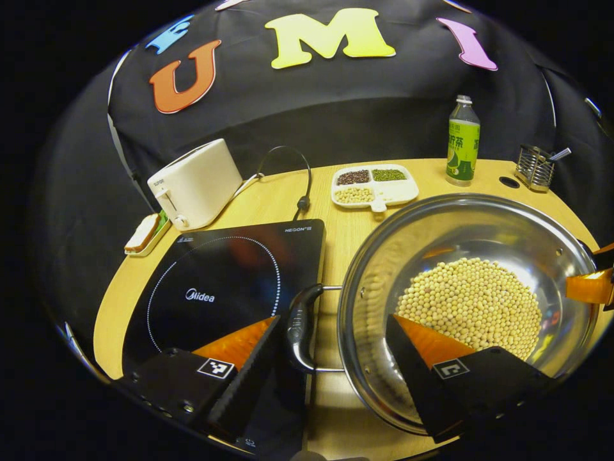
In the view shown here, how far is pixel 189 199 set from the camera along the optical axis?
1.167 feet

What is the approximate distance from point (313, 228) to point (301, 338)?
0.152 m

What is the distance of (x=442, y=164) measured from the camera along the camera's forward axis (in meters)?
0.387

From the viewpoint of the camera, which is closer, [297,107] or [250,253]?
[250,253]

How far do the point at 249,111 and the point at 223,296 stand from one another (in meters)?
0.546

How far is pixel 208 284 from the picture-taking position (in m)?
0.208

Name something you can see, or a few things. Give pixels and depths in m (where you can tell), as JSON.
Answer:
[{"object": "black induction cooktop", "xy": [214, 288], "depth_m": 0.201}, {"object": "green bottle", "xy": [464, 150], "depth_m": 0.259}, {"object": "white toaster", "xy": [195, 182], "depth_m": 0.356}, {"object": "wire holder", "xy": [534, 168]}, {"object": "bread plate", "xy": [144, 234]}, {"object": "steel pot", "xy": [380, 256]}]

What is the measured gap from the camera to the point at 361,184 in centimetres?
35.6

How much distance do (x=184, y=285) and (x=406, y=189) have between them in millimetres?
374

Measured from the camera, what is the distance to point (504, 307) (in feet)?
0.387

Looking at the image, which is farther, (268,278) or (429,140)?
(429,140)

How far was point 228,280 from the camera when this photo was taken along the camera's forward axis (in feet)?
0.676

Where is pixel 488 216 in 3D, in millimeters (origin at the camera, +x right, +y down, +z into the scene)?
(195, -19, 158)

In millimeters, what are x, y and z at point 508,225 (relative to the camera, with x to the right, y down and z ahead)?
(223, -9, 145)

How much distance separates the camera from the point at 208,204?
396 mm

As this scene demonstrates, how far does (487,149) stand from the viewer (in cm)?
38.8

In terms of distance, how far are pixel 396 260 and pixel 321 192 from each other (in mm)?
258

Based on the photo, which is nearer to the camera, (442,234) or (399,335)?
(399,335)
